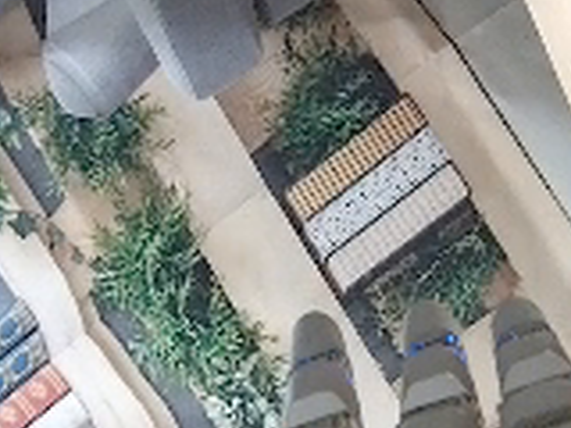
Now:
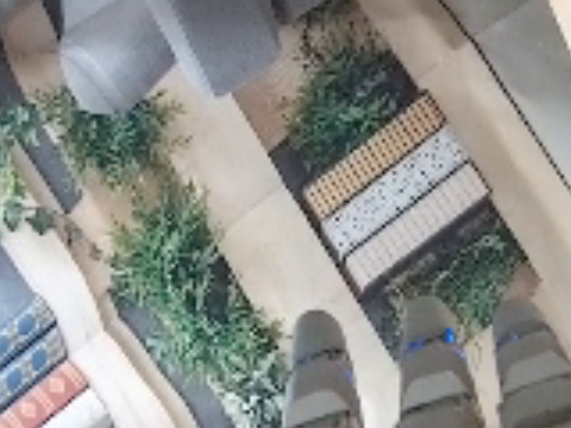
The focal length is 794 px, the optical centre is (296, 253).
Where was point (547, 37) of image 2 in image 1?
[524, 37]
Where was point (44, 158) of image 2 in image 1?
[26, 162]
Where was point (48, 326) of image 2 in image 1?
[30, 330]
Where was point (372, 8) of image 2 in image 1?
[354, 12]
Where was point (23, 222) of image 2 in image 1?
[4, 226]
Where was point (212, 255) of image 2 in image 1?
[194, 257]
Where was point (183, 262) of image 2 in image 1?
[165, 264]
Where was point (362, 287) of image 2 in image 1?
[344, 288]
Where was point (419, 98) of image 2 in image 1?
[400, 100]
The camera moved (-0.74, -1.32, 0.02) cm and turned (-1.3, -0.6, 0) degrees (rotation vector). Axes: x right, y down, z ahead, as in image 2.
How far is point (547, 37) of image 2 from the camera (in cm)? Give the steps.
Same point in image 1: (524, 37)
Lens distortion: small, but non-square pixels can throw off triangulation
Estimated depth ≈ 59.9 cm
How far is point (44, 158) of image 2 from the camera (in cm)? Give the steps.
Same point in image 1: (26, 162)
Lens distortion: small, but non-square pixels can throw off triangulation
Estimated depth ≈ 71.8 cm
